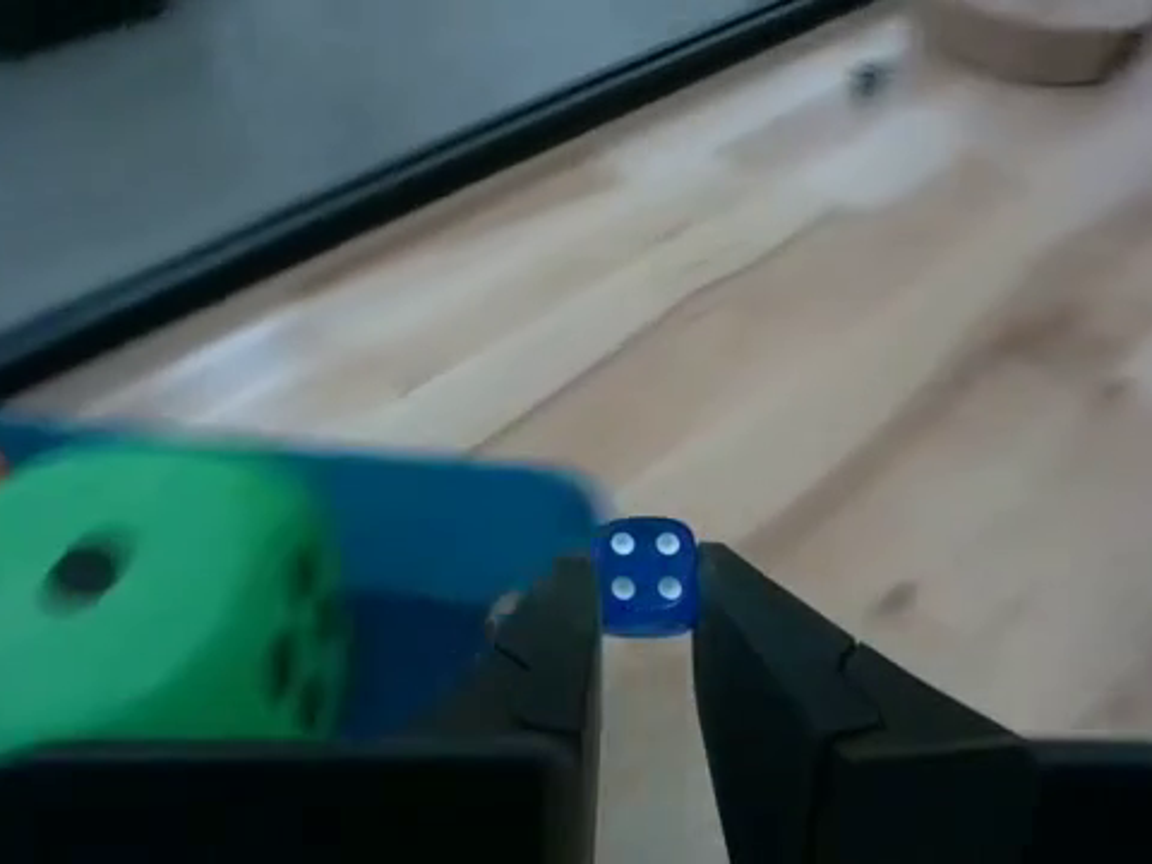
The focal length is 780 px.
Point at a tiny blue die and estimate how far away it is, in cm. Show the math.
Position in the image: (646, 577)
Opposite edges: (645, 519), (645, 637)
Apparent size = 637 − 519 = 118 px
Physical size ≈ 1.5 cm
Depth = focal length × physical size / apparent size = 780 × 1.5 / 118 = 9.9 cm
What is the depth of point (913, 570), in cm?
26.7
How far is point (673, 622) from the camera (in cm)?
10.3
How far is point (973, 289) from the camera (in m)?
0.35
